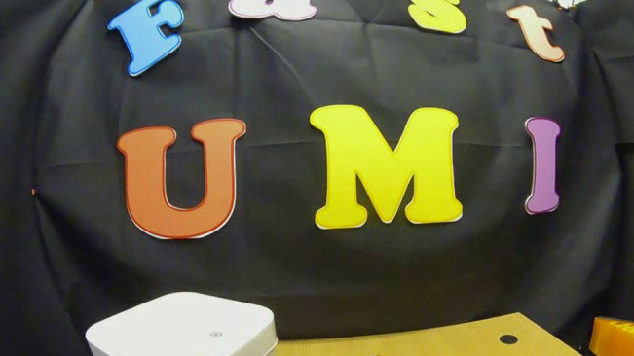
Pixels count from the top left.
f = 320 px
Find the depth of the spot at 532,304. Its depth is about 26.7 inches.
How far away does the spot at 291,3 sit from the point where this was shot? I'd say 26.7 inches.
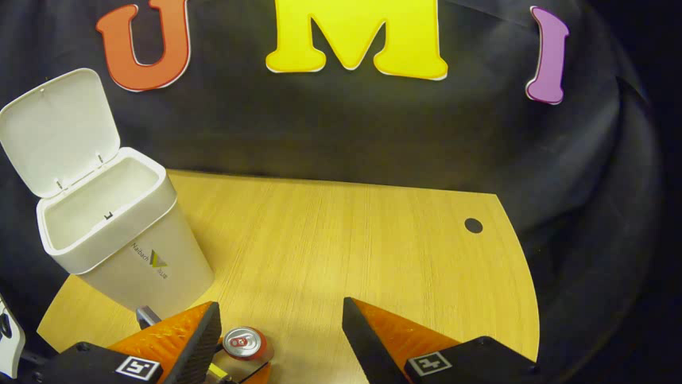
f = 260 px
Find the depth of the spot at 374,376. Its depth is about 3.6 inches.
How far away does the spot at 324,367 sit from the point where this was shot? I'd say 12.7 inches.
